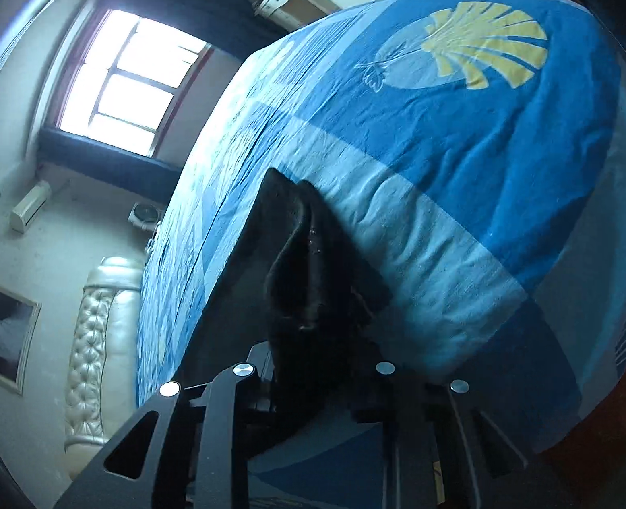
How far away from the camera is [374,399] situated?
2.53 inches

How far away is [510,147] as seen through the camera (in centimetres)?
7.3

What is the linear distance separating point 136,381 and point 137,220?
1.967 metres

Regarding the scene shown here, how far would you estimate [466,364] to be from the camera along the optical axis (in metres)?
0.075

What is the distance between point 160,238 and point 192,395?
1.568 meters

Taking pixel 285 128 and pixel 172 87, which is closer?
pixel 285 128

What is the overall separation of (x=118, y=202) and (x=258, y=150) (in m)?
3.368

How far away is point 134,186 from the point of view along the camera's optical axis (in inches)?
96.64

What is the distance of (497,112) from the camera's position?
7.8cm

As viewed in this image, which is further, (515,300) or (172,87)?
(172,87)

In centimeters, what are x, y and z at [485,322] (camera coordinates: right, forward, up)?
(6.4, 7.3, -2.5)

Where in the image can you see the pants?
(307, 264)

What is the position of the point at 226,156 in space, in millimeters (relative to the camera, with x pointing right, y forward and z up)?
(-175, 451, 201)

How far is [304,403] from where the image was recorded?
0.096 metres

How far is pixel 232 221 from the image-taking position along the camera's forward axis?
29.4cm

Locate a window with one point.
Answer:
(127, 79)

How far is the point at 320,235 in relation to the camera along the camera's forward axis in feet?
0.441

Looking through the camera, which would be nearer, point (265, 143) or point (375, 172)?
point (375, 172)

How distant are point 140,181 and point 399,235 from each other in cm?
336.2

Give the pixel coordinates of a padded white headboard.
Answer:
[94, 353]
